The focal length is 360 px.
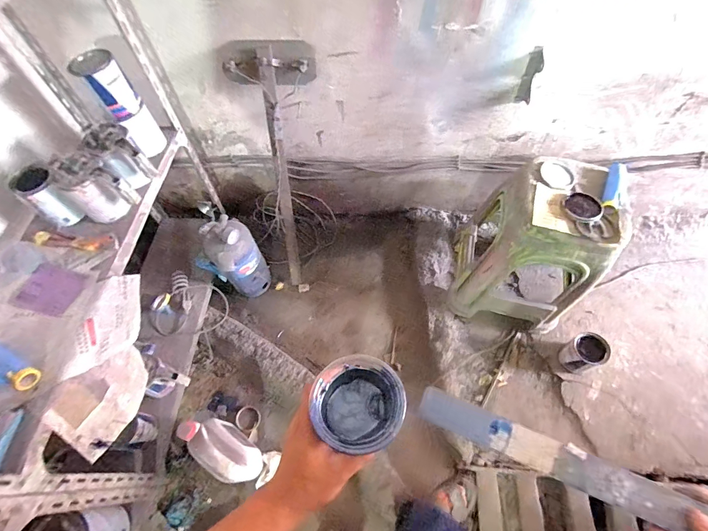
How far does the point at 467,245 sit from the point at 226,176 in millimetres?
1012

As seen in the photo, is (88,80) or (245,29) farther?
(245,29)

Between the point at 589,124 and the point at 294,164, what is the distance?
3.419ft

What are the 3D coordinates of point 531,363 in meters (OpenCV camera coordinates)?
(0.659, 0.366, 1.328)

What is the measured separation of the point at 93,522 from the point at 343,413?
96.8cm

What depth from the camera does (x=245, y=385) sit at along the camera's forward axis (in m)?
1.298

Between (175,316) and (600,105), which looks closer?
(600,105)

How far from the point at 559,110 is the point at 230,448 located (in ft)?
4.705

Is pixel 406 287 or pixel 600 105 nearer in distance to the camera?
pixel 600 105

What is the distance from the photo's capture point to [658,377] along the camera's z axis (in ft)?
4.346

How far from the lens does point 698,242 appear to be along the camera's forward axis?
155.4 centimetres

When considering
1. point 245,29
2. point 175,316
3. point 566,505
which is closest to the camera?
point 245,29

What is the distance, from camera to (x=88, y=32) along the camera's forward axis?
3.576 feet

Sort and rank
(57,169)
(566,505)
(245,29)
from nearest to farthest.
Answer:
(57,169) → (245,29) → (566,505)

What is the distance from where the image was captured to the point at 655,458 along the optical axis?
1.139 metres

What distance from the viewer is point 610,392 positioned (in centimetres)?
125.7

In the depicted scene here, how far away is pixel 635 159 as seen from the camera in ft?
4.235

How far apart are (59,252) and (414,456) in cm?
115.3

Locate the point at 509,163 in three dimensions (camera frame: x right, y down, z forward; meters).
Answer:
(0.587, -0.382, 1.366)

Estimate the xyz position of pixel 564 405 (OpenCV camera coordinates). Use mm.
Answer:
(740, 491, 1255)

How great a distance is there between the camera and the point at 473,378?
1.280 m

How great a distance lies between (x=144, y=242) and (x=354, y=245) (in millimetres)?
926

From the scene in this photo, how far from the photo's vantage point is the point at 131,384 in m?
0.924
